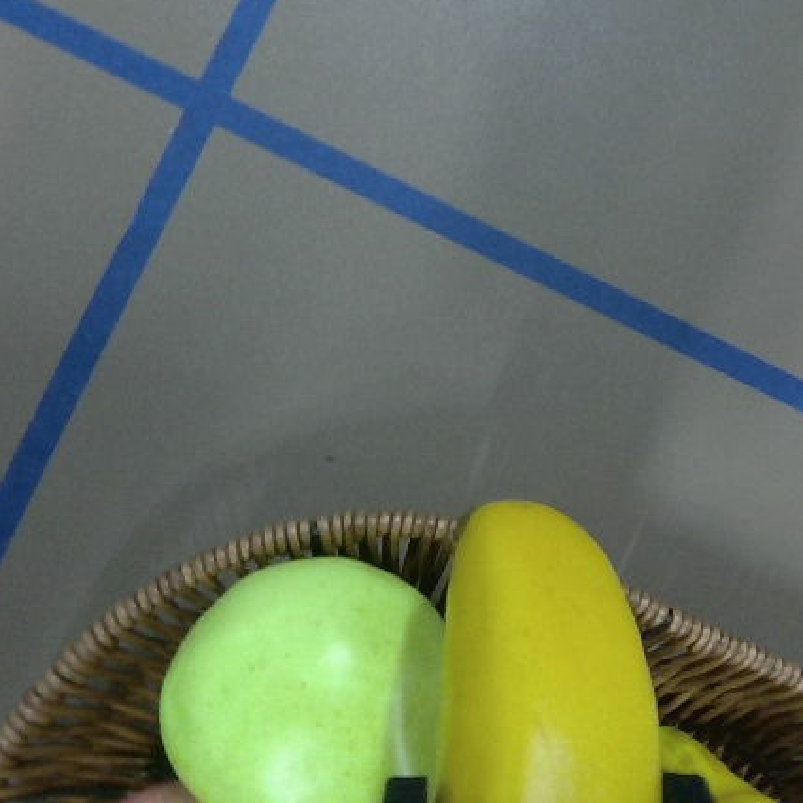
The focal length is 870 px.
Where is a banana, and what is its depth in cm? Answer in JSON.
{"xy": [548, 698], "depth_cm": 14.2}
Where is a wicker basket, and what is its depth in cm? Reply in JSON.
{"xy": [78, 741], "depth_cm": 24.1}
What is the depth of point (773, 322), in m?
0.300
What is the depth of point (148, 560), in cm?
27.0
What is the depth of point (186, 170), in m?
0.274
